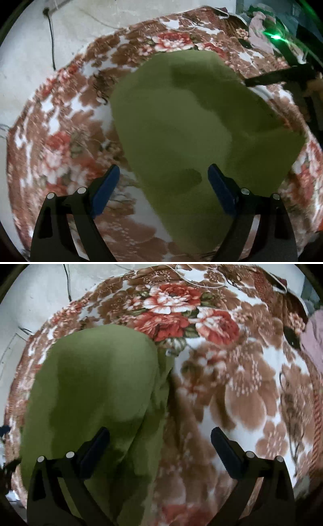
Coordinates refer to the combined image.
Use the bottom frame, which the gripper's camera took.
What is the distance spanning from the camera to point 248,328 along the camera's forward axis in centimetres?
21.5

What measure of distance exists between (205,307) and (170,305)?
9.9cm

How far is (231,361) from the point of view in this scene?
195mm

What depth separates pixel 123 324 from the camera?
0.962ft

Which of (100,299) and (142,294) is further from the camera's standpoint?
(100,299)

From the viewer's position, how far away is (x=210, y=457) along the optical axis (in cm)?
14.7

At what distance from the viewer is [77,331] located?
1.141 ft

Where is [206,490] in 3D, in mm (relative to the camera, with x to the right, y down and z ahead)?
(63, 136, 129)

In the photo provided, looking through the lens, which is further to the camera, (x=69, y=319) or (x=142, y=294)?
(x=69, y=319)

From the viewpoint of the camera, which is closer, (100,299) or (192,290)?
(192,290)

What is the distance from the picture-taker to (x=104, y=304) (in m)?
0.340

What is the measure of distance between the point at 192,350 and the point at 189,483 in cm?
22.2

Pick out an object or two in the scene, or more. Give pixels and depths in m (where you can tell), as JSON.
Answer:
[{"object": "pinkish cloth", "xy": [314, 340]}, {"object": "thin white cord", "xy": [196, 285]}, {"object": "blanket", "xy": [242, 395], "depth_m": 0.172}]

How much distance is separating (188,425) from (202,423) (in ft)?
0.067

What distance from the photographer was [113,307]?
0.325 m

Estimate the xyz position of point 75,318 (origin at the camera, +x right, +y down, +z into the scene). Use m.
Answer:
(-0.397, -0.354, 0.382)

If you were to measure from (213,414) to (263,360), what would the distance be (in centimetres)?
16.8

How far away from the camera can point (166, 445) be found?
166 millimetres
